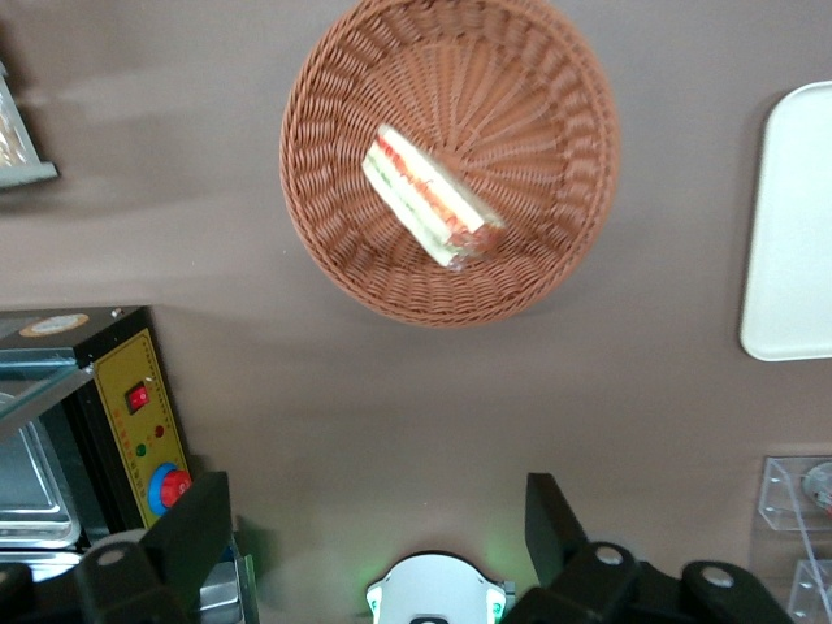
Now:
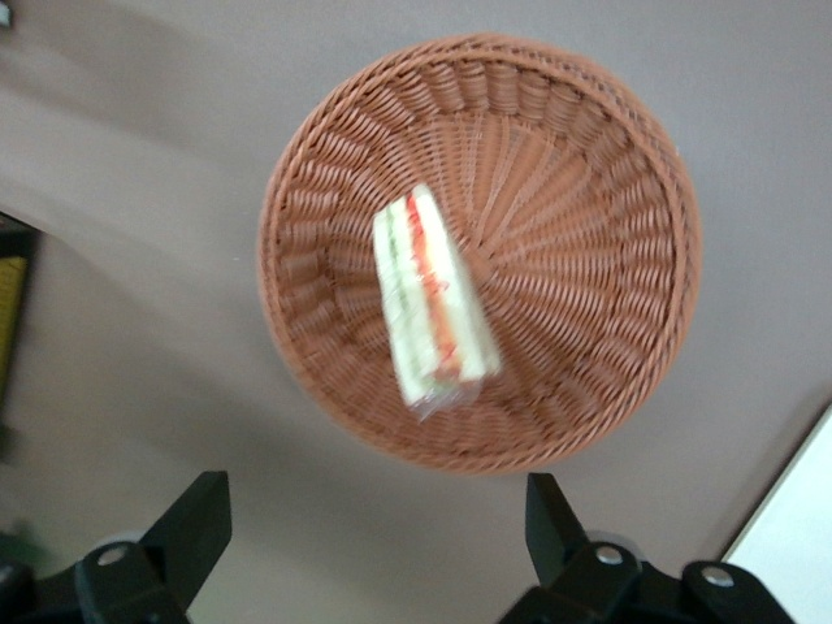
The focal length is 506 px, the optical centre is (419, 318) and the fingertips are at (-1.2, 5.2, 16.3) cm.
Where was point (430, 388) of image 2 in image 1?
[454, 249]
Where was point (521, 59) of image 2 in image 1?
out of view
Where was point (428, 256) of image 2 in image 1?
[410, 169]
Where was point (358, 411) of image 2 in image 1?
[422, 306]
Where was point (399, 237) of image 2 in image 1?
[385, 168]
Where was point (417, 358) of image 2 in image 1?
[435, 235]
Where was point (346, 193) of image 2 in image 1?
[334, 161]
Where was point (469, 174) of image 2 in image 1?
[411, 99]
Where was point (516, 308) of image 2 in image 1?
[494, 177]
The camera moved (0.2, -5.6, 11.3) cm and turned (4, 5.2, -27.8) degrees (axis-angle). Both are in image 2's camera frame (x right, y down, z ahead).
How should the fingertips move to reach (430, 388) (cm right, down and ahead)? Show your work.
Match in image 1: (454, 249)
Lens distortion: small
Corrected for the turn = (454, 249) rotated by (-4, -5.2, 27.8) degrees = (429, 297)
Disparity in y = 297 - 388 = -91 px
Pixels from centre = 297 - 318 = -21 px
Depth = (focal length * move down - pixels from centre * move ahead) / disparity = (506 * (-5.6) - (-21) * 11.3) / (-91) = (-2833.6 - (-237.3)) / (-91) = -2596.3 / (-91) = 28.5 cm
Right of the camera = (x - centre x) * depth / focal length = (430 - 419) * 28.5 / 506 = 0.6 cm
Down from the camera = (y - centre y) * depth / focal length = (388 - 318) * 28.5 / 506 = 3.9 cm
From the fingertips = (right, down, depth) - fingertips = (0.6, 3.9, 28.5) - (-1.2, 5.2, 16.3) = (1.8, -1.3, 12.2) cm
If I closed now, would that point be between the fingertips? no
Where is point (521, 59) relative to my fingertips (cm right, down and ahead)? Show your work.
Match in image 1: out of view, so can't triangulate
Estimated depth ~ 30.0 cm
Right of the camera ~ 6.1 cm
Down from the camera ~ -15.5 cm
From the fingertips = (right, down, depth) - fingertips = (6.1, -15.5, 30.0) - (-1.2, 5.2, 16.3) = (7.3, -20.7, 13.7) cm
If I closed now, would that point be between the fingertips? no
